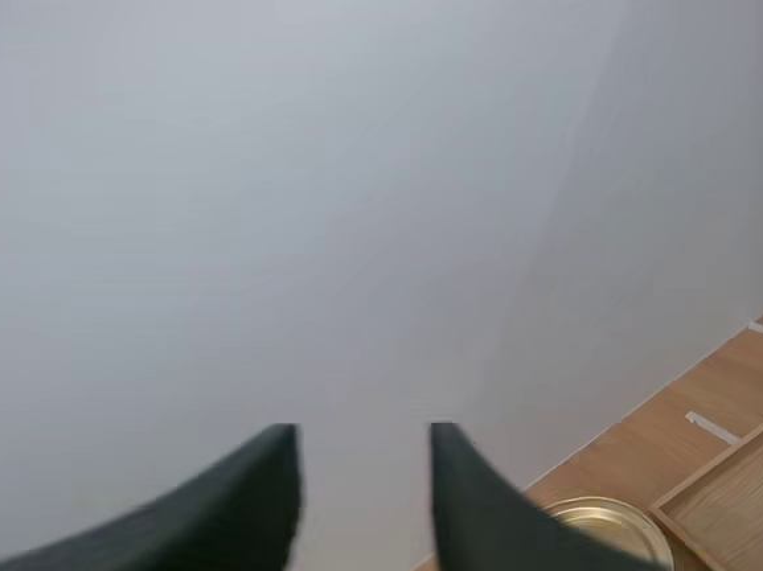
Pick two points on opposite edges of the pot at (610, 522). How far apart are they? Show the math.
Real size ~ 11.0 cm
Edges: (567, 499), (671, 549)
Size in the image = sqrt((671 - 567)**2 + (549 - 499)**2) = 115 px
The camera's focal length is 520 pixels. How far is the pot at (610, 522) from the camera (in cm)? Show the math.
Distance = focal length * real size / size in the image = 520 * 11.0 / 115 = 49.7 cm
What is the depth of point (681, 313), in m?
0.66
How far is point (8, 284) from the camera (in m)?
0.43
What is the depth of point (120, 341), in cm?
47.5
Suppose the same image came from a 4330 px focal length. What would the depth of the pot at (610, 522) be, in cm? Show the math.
Distance = focal length * real size / size in the image = 4330 * 11.0 / 115 = 414.2 cm
